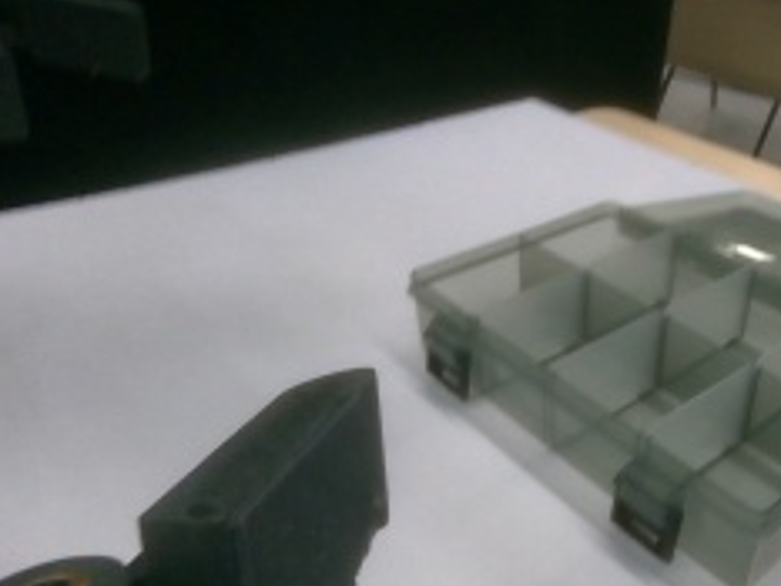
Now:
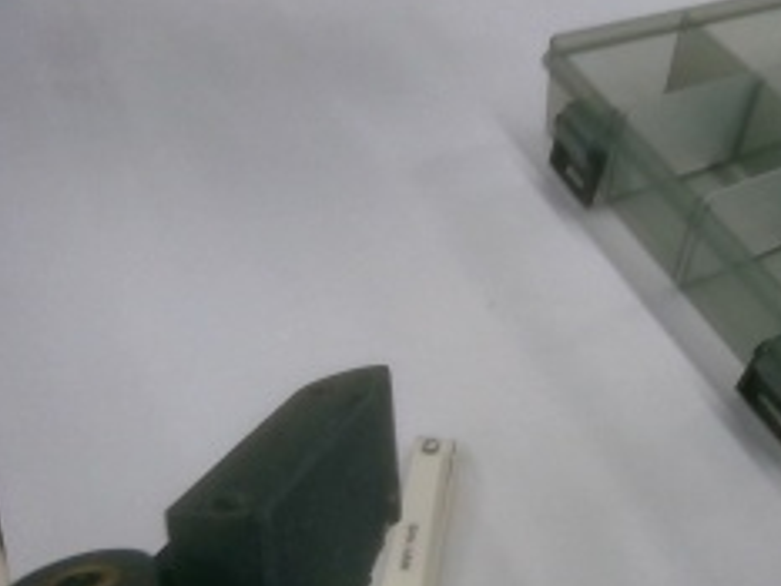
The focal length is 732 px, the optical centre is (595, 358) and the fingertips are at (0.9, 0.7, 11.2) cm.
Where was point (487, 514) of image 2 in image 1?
out of view
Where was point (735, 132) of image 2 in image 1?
[580, 318]
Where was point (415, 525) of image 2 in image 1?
out of view
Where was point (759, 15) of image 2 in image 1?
[584, 227]
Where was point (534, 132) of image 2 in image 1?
[412, 350]
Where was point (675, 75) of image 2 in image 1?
[523, 284]
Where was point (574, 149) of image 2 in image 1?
[444, 354]
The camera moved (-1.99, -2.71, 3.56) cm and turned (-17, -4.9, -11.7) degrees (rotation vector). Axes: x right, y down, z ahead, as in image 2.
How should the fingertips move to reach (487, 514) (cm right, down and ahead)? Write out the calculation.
Same point in image 1: out of view, so can't triangulate
Estimated depth ≈ 20.0 cm
Right of the camera = (x − centre x) × depth ÷ focal length = (487 − 595) × 20.0 ÷ 732 = -3.0 cm
Down from the camera = (y − centre y) × depth ÷ focal length = (514 − 358) × 20.0 ÷ 732 = 4.3 cm
From the fingertips = (right, down, depth) − fingertips = (-3.0, 4.3, 20.0) − (0.9, 0.7, 11.2) = (-3.9, 3.6, 8.8) cm
Would closing now pinch that exact spot? no
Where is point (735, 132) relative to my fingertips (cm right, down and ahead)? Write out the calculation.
Same point in image 1: (580, 318)
Lens distortion: small
With the camera's turn undone = (580, 318) rotated by (17, 4.9, 11.7) degrees = (676, 95)
Shift in x = 676 − 735 = -59 px
Pixels from centre = 676 − 595 = 81 px
Depth = (focal length × move right − pixels from centre × move ahead) ÷ shift = (732 × (-1.99) − 81 × 3.56) ÷ (-59) = (-1456.68 − 288.36) ÷ (-59) = -1745.04 ÷ (-59) = 29.6 cm
Right of the camera = (x − centre x) × depth ÷ focal length = (735 − 595) × 29.6 ÷ 732 = 5.7 cm
Down from the camera = (y − centre y) × depth ÷ focal length = (132 − 358) × 29.6 ÷ 732 = -9.1 cm
From the fingertips = (right, down, depth) − fingertips = (5.7, -9.1, 29.6) − (0.9, 0.7, 11.2) = (4.8, -9.8, 18.4) cm
Would closing now pinch that exact spot? no
